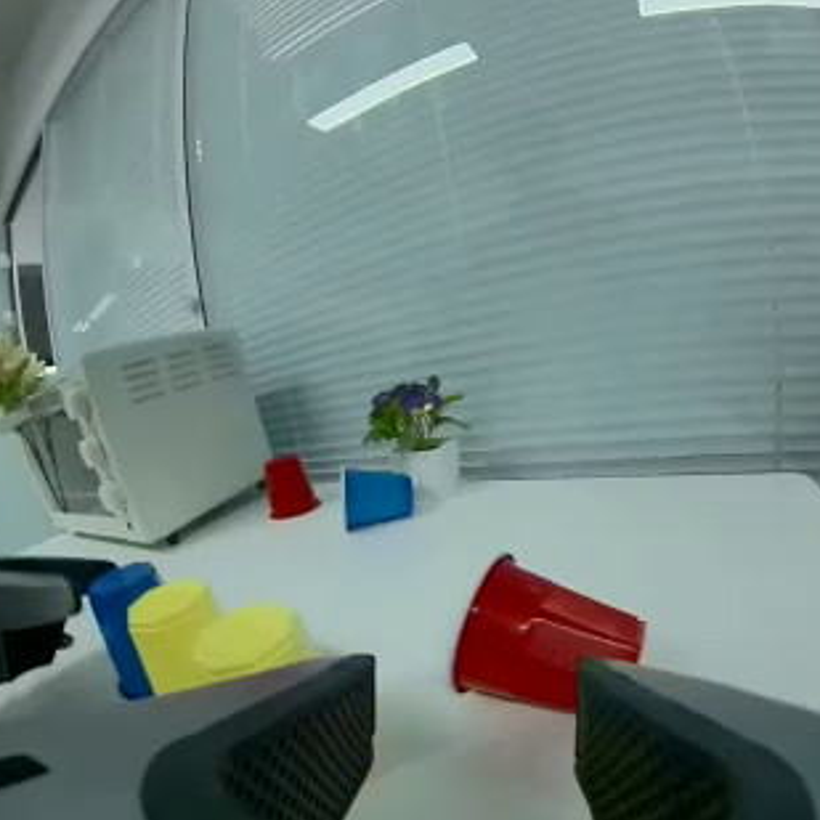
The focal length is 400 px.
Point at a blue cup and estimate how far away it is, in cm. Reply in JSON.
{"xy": [375, 500], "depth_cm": 42.4}
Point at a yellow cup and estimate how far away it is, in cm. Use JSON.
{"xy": [250, 640], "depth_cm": 14.3}
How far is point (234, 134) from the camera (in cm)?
55.3
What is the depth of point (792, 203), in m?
0.322
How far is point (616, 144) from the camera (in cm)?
37.7
